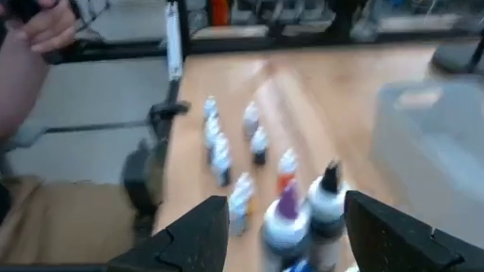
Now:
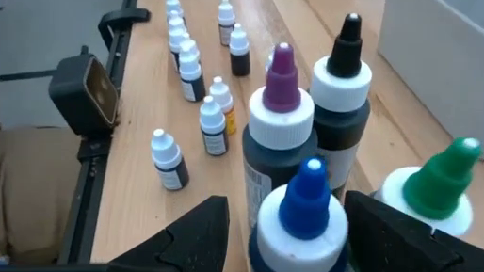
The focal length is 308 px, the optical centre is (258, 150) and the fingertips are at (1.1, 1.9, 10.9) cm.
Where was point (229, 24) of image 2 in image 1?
[252, 124]
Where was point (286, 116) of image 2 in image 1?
[288, 226]
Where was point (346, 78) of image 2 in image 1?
[330, 197]
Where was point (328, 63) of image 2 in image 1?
[319, 186]
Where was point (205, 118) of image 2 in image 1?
[233, 206]
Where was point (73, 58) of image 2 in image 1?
[135, 154]
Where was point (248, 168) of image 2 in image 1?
[263, 253]
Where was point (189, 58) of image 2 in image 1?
[221, 154]
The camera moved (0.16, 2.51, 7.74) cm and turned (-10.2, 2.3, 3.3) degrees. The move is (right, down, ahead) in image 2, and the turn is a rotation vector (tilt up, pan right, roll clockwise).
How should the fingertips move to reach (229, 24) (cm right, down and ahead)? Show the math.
In image 1: (252, 124)
Lens distortion: small
Corrected for the turn = (252, 124) rotated by (10.2, -2.3, -3.3) degrees = (236, 68)
Shift in y = 68 - 24 = 44 px
Pixels from centre = 68 - 150 = -82 px
Depth = (focal length * move down - pixels from centre * move ahead) / shift = (308 * 2.51 - (-82) * 7.74) / 44 = (773.08 - (-634.68)) / 44 = 1407.76 / 44 = 32.0 cm
Right of the camera = (x - centre x) * depth / focal length = (229 - 258) * 32.0 / 308 = -3.0 cm
Down from the camera = (y - centre y) * depth / focal length = (24 - 150) * 32.0 / 308 = -13.1 cm
From the fingertips = (right, down, depth) - fingertips = (-3.0, -13.1, 32.0) - (1.1, 1.9, 10.9) = (-4.1, -15.0, 21.1) cm
If I closed now, would that point be between the fingertips? no
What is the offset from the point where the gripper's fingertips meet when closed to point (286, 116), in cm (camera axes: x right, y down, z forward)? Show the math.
In image 1: (288, 226)
Lens distortion: small
Corrected for the turn = (288, 226) rotated by (10.2, -2.3, -3.3) degrees = (278, 168)
Shift in y = 168 - 116 = 52 px
Pixels from centre = 168 - 150 = 18 px
Depth = (focal length * move down - pixels from centre * move ahead) / shift = (308 * 2.51 - 18 * 7.74) / 52 = (773.08 - 139.32) / 52 = 633.76 / 52 = 12.2 cm
Right of the camera = (x - centre x) * depth / focal length = (286 - 258) * 12.2 / 308 = 1.1 cm
Down from the camera = (y - centre y) * depth / focal length = (116 - 150) * 12.2 / 308 = -1.3 cm
From the fingertips = (right, down, depth) - fingertips = (1.1, -1.3, 12.2) - (1.1, 1.9, 10.9) = (0.0, -3.2, 1.3) cm
If I closed now, would that point be between the fingertips? no
